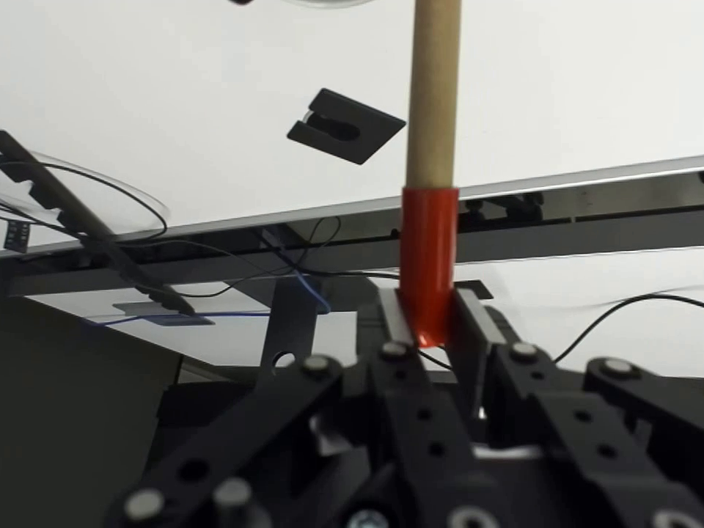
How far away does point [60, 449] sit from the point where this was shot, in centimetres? It's about 125.5 cm away.
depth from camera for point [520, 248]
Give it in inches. 25.9 in.
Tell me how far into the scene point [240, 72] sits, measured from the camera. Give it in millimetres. About 412 mm.
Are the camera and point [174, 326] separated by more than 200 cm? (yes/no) No.
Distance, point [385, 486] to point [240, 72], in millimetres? Looks like 382 mm.
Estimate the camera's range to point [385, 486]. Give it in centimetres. Around 9.0 cm.
